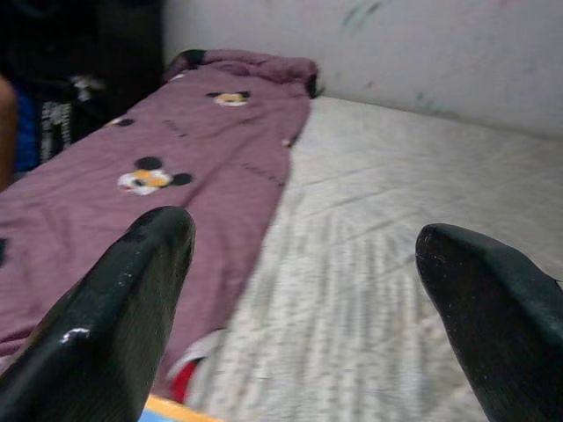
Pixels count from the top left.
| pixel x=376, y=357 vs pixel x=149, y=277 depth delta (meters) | 0.399 |
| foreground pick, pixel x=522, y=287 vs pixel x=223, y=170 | pixel x=522, y=287 |
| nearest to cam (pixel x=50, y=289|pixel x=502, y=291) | pixel x=502, y=291 |
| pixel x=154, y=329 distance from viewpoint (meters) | 0.075 |
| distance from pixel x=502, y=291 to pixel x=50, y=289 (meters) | 0.542 |
